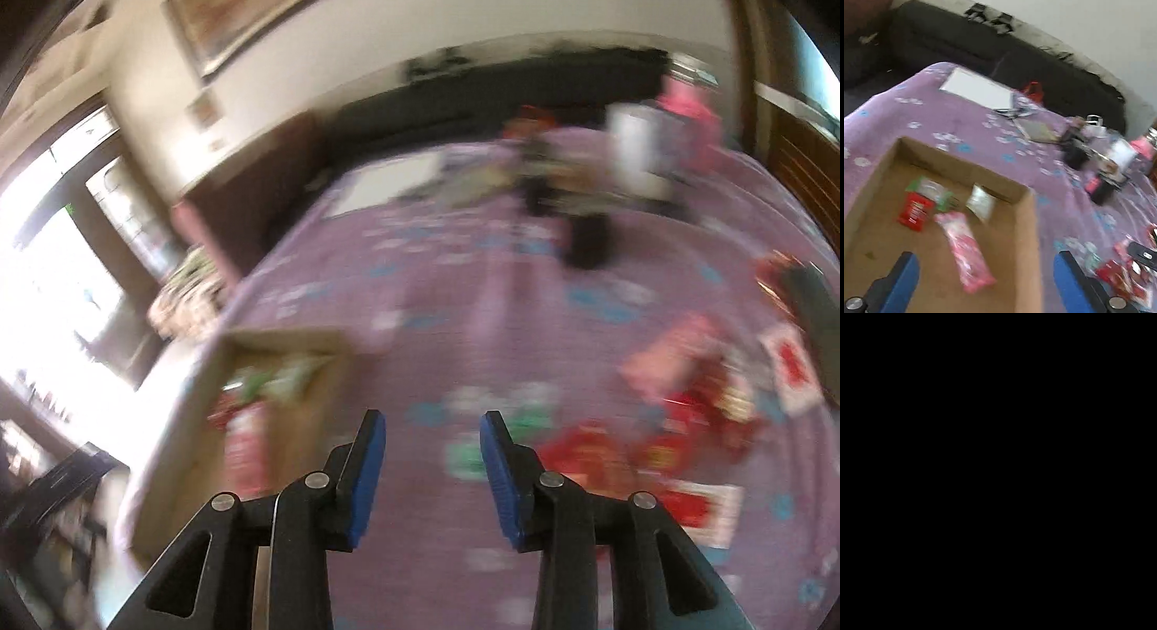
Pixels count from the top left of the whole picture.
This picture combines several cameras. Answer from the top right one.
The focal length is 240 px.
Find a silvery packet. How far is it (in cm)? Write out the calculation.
Pixel: (981, 202)
Edge pixels: (970, 195), (992, 212)
Size in the image = sqrt((992 - 970)^2 + (212 - 195)^2) = 28 px
Physical size ≈ 3.7 cm
Distance = focal length * physical size / size in the image = 240 * 3.7 / 28 = 31.7 cm
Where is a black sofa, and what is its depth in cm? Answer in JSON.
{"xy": [958, 38], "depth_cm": 129.6}
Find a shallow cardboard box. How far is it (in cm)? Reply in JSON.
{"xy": [1029, 248], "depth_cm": 29.0}
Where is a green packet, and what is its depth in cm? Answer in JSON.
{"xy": [931, 188], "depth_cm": 28.9}
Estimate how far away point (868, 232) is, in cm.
23.1
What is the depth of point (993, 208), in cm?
33.8
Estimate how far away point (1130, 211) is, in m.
0.53
